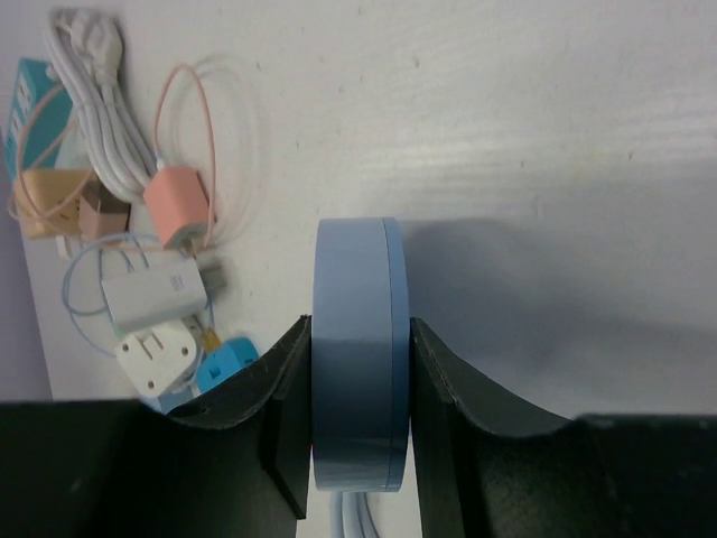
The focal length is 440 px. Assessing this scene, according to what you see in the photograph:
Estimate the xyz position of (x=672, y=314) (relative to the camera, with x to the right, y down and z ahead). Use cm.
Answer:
(9.9, 1.2, 14.2)

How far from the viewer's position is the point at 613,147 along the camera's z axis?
0.474 ft

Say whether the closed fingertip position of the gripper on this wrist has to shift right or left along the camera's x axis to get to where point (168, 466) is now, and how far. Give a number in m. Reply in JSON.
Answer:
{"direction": "left", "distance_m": 0.019}

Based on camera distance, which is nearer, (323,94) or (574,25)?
(574,25)

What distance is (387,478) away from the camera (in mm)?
130

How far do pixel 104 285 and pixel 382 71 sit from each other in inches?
7.97

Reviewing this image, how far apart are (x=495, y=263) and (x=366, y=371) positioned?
0.275 ft

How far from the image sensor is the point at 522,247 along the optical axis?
16.9 centimetres

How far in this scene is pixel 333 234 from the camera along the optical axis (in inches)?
5.27

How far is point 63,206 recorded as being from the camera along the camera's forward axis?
359 millimetres

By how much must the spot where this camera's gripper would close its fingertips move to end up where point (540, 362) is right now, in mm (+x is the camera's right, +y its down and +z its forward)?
(69, 16, 23)

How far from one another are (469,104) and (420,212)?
1.91 inches

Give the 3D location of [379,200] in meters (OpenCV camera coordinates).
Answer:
(0.006, -0.036, 0.209)

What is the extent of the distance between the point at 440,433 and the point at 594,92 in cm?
12.6

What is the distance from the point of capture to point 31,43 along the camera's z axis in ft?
1.53

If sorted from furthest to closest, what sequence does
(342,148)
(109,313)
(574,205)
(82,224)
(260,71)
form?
1. (109,313)
2. (82,224)
3. (260,71)
4. (342,148)
5. (574,205)

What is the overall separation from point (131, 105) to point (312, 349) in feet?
1.07

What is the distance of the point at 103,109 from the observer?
330 millimetres

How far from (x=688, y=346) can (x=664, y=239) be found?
0.117ft

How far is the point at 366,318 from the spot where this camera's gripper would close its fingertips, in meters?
0.03

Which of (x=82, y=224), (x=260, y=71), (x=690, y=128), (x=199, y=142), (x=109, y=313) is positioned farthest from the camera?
(x=109, y=313)

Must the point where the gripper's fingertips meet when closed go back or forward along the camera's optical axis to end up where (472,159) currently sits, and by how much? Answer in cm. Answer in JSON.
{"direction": "forward", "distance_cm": 2.7}

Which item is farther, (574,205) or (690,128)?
(574,205)

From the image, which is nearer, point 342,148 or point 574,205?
point 574,205

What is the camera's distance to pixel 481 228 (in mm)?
179

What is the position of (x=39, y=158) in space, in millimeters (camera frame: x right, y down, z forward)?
(-351, -126, 467)

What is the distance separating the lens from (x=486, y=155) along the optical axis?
17.2 centimetres
